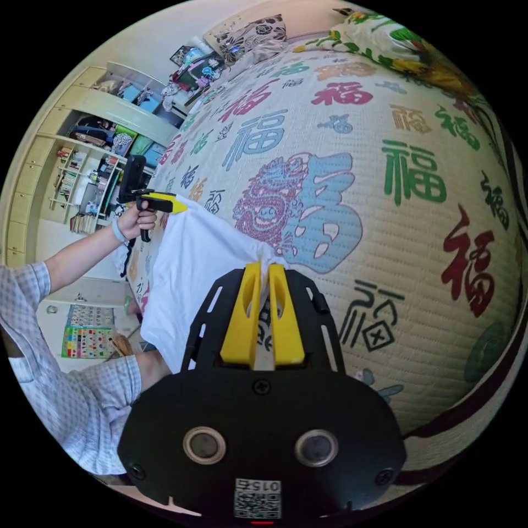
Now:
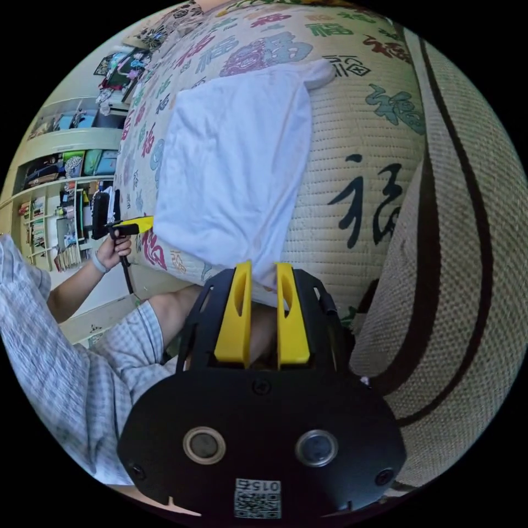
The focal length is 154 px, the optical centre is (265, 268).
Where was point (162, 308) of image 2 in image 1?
[146, 368]
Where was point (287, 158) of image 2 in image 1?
hidden
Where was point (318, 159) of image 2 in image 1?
hidden
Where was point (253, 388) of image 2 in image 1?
on the gripper
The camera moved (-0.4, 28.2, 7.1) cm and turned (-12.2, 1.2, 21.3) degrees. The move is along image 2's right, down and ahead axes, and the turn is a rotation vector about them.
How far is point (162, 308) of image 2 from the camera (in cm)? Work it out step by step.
Same point in image 1: (146, 368)
Lens distortion: too large to triangulate
Depth by eye ≈ 38.0 cm
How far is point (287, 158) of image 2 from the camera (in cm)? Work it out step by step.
Same point in image 1: hidden, so can't triangulate
Depth by eye ≈ 16.4 cm
